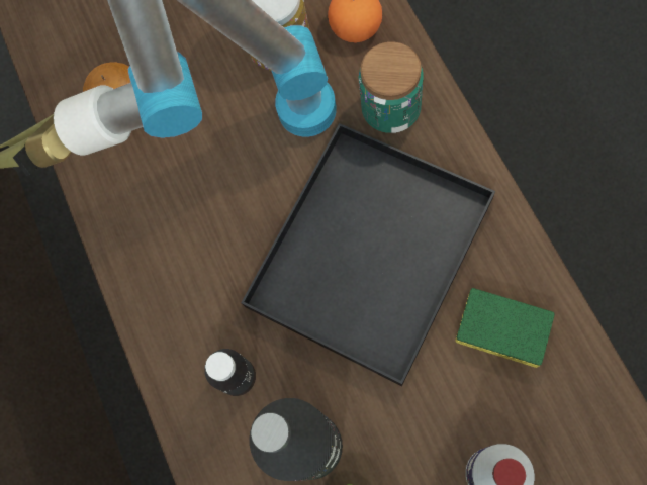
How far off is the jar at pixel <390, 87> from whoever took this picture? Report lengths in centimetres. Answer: 91.3
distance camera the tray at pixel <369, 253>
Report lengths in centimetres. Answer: 96.4
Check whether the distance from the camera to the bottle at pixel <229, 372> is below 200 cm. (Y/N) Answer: Y.
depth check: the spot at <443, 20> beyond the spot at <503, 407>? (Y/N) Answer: Y.
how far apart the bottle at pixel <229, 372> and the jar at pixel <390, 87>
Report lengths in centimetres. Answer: 37.8
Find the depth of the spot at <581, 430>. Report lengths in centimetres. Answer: 88.3
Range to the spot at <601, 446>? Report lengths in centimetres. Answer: 87.7
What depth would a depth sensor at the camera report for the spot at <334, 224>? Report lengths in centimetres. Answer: 97.8
